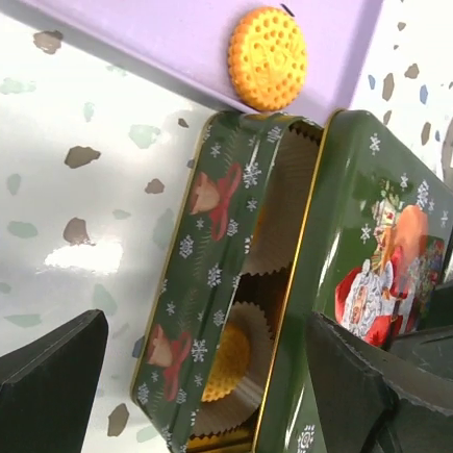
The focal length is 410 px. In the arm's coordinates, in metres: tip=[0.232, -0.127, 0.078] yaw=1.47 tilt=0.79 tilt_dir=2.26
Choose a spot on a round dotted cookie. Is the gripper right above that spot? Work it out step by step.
Round dotted cookie: at (267, 48)
Spot straight below the gripper: (127, 266)
Gap right in the picture ≈ 0.072 m
Gap up in the picture ≈ 0.104 m
Picture right, in the arm's axes = (cos(yaw), sin(yaw)) = (cos(1.47), sin(1.47)) = (0.101, 0.995)
Picture up, in the arm's axes = (-sin(yaw), cos(yaw)) = (-0.995, 0.101)
Move = gap right × picture right + gap up × picture up = 0.072 × (0.101, 0.995) + 0.104 × (-0.995, 0.101) = (-0.096, 0.082) m
Target = tip + move = (0.232, -0.127) + (-0.096, 0.082) = (0.136, -0.045) m
Length of the move = √((-0.096)² + 0.082²) = 0.126 m
Lined up (within 0.02 m)? 0.126 ≥ 0.02, so no
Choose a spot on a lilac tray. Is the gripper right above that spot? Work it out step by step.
Lilac tray: at (179, 35)
Spot straight below the gripper: (127, 266)
Gap right in the picture ≈ 0.029 m
Gap up in the picture ≈ 0.105 m
Picture right, in the arm's axes = (cos(yaw), sin(yaw)) = (cos(1.47), sin(1.47)) = (0.101, 0.995)
Picture up, in the arm's axes = (-sin(yaw), cos(yaw)) = (-0.995, 0.101)
Move = gap right × picture right + gap up × picture up = 0.029 × (0.101, 0.995) + 0.105 × (-0.995, 0.101) = (-0.102, 0.039) m
Target = tip + move = (0.232, -0.127) + (-0.102, 0.039) = (0.130, -0.088) m
Length of the move = √((-0.102)² + 0.039²) = 0.109 m
Lined up (within 0.02 m)? 0.109 ≥ 0.02, so no
